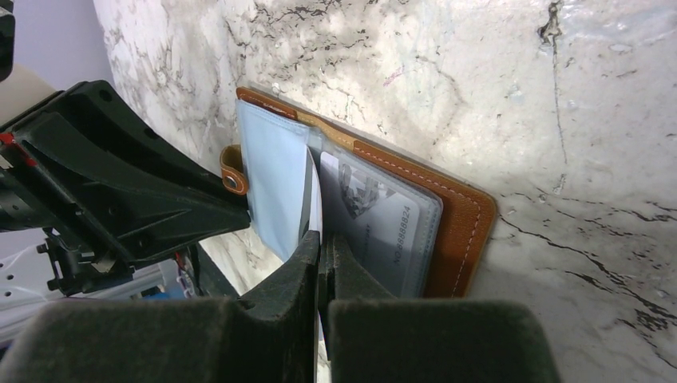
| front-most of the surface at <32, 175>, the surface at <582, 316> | surface at <582, 316> |
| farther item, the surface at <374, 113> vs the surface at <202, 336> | surface at <374, 113> |
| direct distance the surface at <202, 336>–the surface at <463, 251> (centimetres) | 9.7 |
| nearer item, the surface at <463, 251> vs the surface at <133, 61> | surface at <463, 251> |
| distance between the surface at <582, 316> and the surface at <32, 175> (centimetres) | 25.5 |
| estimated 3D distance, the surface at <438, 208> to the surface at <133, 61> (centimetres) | 47.6 |
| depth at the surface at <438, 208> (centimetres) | 11.3 |
